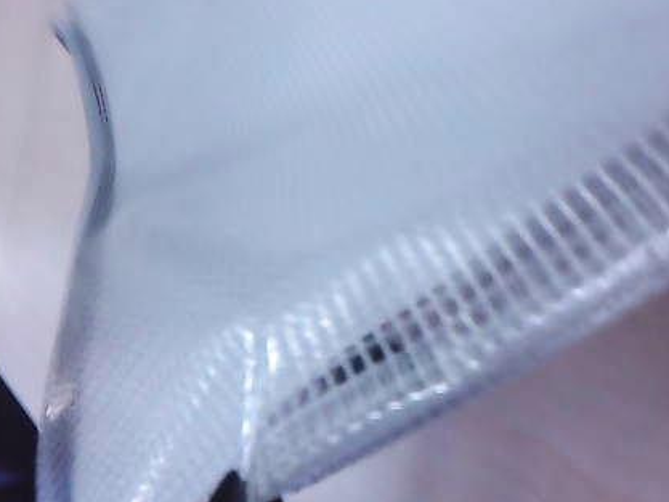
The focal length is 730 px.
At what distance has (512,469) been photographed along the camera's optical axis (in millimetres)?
165

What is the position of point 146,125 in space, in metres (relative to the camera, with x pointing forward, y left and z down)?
(0.306, 0.080, -0.053)

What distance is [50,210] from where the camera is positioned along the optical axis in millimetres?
384

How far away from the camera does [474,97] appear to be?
0.567 ft

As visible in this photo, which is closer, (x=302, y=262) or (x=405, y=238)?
(x=405, y=238)

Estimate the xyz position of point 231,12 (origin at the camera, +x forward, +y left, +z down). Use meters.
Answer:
(0.261, 0.038, -0.087)

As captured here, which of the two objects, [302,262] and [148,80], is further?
[148,80]

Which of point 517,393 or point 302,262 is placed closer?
point 517,393

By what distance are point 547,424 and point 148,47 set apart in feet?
0.77

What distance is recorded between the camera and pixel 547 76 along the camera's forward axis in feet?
0.52

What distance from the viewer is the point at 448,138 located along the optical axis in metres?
0.18

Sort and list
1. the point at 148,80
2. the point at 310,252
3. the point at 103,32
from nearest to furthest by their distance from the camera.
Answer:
1. the point at 310,252
2. the point at 148,80
3. the point at 103,32

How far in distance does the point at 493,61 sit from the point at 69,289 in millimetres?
254

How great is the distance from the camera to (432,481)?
0.596 feet

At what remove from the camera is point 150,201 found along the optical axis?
0.30 metres

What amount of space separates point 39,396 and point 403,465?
0.25m

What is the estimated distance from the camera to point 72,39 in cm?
37.5

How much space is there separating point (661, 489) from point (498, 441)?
0.04 metres

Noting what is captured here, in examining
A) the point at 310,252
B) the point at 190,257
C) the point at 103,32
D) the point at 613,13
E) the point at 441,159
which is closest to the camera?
the point at 613,13

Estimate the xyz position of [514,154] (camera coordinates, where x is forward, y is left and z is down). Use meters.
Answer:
(0.161, -0.040, -0.021)

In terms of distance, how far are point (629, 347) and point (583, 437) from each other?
21 millimetres

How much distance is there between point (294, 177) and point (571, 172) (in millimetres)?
96

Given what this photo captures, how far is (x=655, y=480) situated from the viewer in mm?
142
